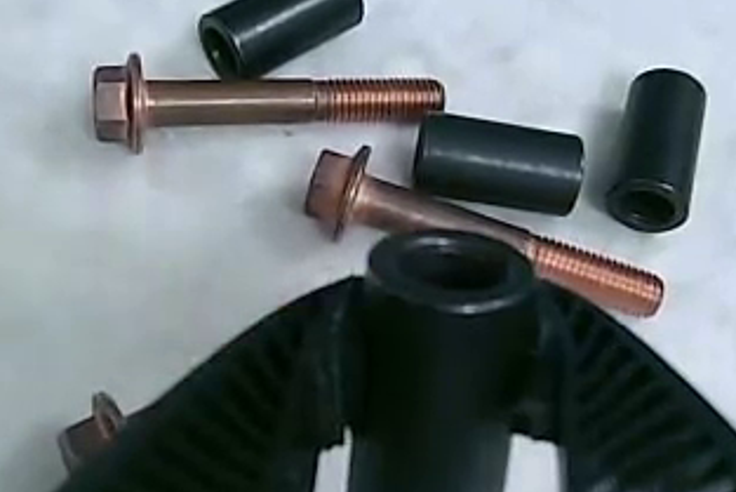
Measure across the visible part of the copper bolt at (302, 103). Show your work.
Actual size ~ 7.1 cm
Edges: (92, 103), (443, 103)
Size in the image = 443 - 92 = 351 px
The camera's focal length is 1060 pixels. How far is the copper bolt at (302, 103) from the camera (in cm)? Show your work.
Distance = focal length * actual size / size in the image = 1060 * 7.1 / 351 = 21.4 cm
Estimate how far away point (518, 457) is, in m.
0.193
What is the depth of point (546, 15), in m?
0.259
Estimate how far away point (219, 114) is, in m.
0.214
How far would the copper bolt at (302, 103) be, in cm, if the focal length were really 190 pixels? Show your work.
Distance = focal length * actual size / size in the image = 190 * 7.1 / 351 = 3.8 cm
